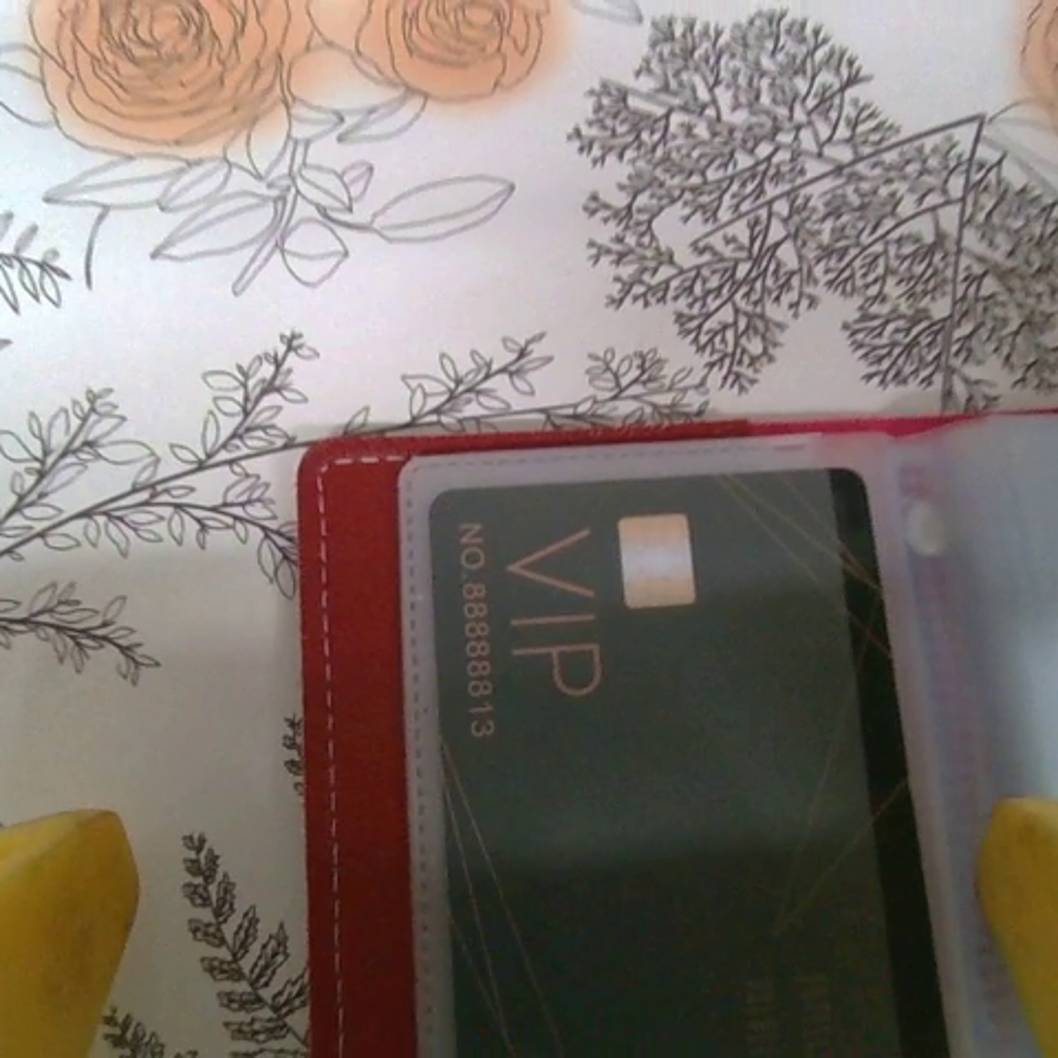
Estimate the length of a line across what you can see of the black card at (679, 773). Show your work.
Physical size ~ 5.4 cm
Endpoints: (443, 786), (905, 761)
Size in pixels = sqrt((905 - 443)**2 + (786 - 761)**2) = 463 px
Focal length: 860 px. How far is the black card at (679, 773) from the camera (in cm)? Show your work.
Depth = focal length * physical size / size in pixels = 860 * 5.4 / 463 = 10.0 cm
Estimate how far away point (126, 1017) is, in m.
0.099
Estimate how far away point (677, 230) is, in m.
0.122
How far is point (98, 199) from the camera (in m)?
0.118
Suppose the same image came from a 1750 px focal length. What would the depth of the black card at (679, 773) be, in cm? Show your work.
Depth = focal length * physical size / size in pixels = 1750 * 5.4 / 463 = 20.4 cm
